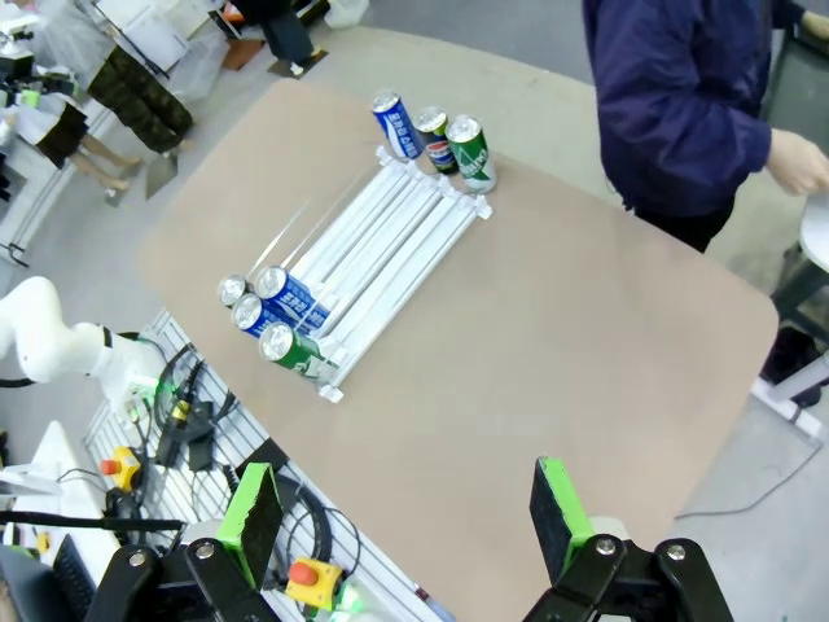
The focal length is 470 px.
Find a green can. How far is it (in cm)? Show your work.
Position in the image: (283, 346)
Endpoints: (285, 367), (301, 335)
Size in the image = sqrt((301 - 285)^2 + (367 - 335)^2) = 36 px
Actual size: about 4.7 cm
Depth = focal length * actual size / size in the image = 470 * 4.7 / 36 = 61.4 cm
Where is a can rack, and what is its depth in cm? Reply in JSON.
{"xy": [367, 264], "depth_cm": 74.9}
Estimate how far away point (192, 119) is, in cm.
268.3
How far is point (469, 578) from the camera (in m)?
0.545
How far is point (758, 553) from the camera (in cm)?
106.8
